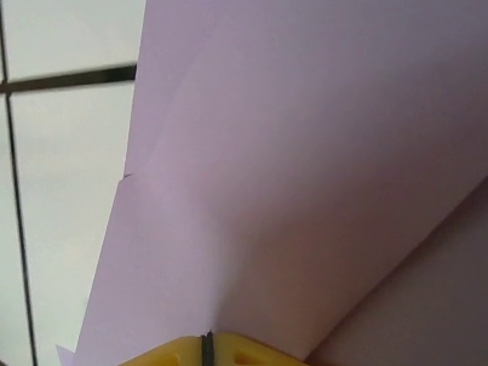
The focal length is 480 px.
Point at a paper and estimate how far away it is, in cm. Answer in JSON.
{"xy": [390, 49], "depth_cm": 6.4}
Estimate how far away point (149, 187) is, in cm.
10.3
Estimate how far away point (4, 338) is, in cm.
17.2
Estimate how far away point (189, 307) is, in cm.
10.0
